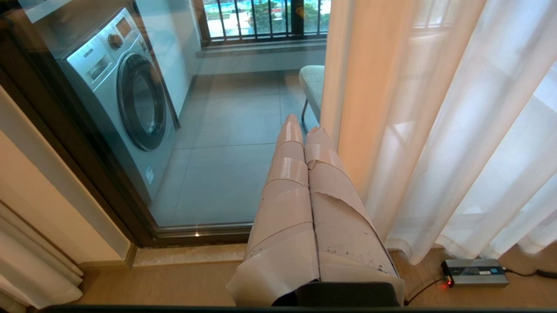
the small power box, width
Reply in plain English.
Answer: 103 mm or so.
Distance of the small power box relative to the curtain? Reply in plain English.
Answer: 950 mm or so.
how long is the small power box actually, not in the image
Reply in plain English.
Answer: I make the small power box about 242 mm.
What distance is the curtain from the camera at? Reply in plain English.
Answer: About 660 mm from the camera.
